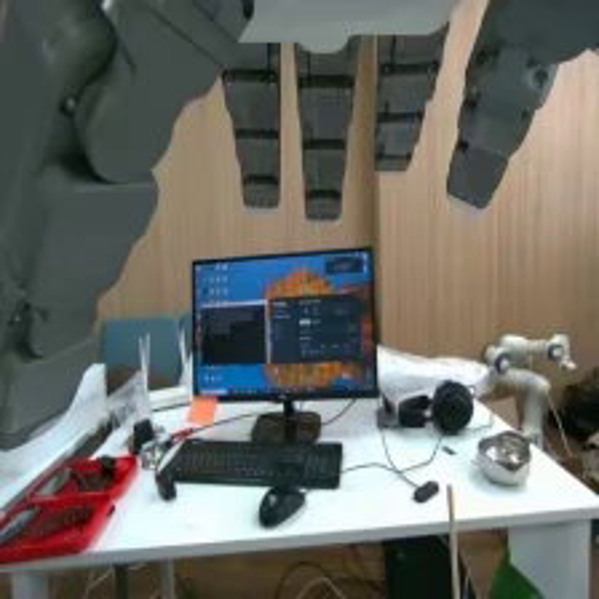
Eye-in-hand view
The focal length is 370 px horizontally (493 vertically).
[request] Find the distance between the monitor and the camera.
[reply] 1079 mm
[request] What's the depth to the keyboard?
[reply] 922 mm
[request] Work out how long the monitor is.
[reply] 542 mm
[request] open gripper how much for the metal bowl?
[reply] 108 mm
